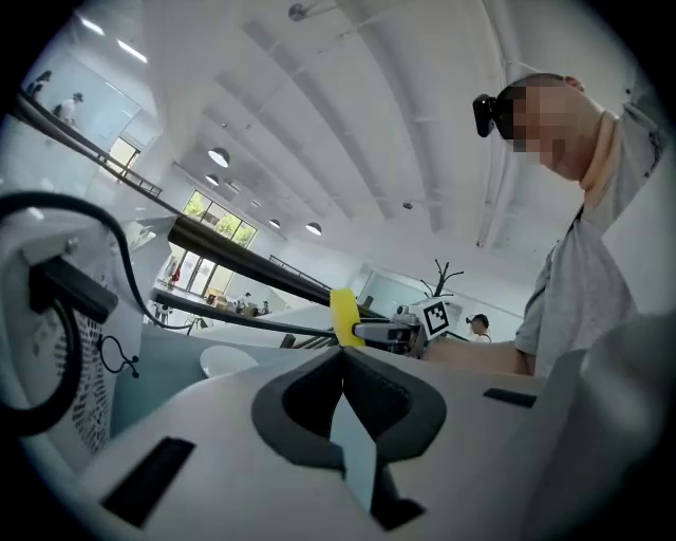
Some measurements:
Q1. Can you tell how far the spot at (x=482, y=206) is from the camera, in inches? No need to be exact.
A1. 86 inches

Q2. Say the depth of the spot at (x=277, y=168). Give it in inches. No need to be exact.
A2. 176 inches

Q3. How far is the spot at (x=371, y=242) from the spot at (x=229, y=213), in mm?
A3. 6278 millimeters

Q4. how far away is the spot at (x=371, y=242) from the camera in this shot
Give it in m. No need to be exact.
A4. 5.13 meters

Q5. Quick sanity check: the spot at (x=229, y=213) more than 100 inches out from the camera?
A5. yes

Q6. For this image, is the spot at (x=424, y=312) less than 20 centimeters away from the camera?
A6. no

